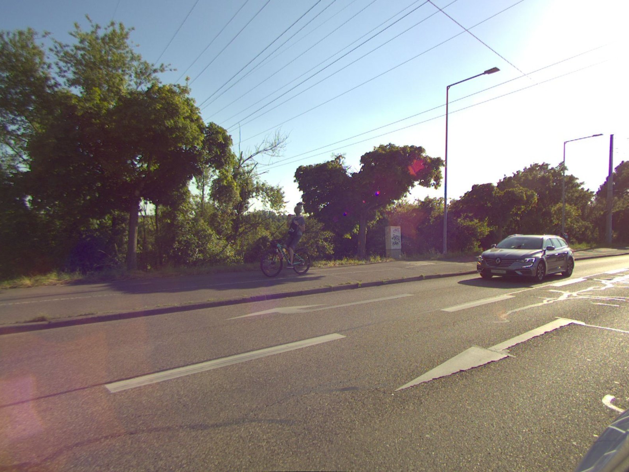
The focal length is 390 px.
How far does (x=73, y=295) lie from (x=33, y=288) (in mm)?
1057

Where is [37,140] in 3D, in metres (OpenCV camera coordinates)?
(-5.80, -1.92, 8.03)

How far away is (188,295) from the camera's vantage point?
791 centimetres

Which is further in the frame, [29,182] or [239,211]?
[239,211]

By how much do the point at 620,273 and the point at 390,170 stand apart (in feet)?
29.7

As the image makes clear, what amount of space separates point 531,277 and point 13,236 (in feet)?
53.8

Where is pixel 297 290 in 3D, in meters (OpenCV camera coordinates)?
(-0.41, 1.21, 9.11)

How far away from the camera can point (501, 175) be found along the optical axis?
42680 millimetres

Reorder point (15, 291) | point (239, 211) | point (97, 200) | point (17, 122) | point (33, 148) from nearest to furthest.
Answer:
point (15, 291) < point (33, 148) < point (97, 200) < point (17, 122) < point (239, 211)

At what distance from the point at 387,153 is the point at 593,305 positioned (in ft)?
29.9

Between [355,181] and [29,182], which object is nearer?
[29,182]

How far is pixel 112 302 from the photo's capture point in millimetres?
7139

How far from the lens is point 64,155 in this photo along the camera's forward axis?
28.4 feet

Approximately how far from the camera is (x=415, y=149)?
15783 mm

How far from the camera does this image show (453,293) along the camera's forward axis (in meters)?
9.44

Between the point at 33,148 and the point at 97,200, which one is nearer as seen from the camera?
the point at 33,148

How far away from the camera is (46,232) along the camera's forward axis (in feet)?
40.9

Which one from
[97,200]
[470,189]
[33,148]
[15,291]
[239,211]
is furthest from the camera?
[470,189]

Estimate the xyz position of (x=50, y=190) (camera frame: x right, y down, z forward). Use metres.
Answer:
(-6.26, -1.04, 9.10)

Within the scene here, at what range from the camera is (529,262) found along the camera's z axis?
12.1 meters

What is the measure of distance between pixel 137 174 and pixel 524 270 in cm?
1183

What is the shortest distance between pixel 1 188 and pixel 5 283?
6.94 ft

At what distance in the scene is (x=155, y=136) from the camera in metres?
9.15
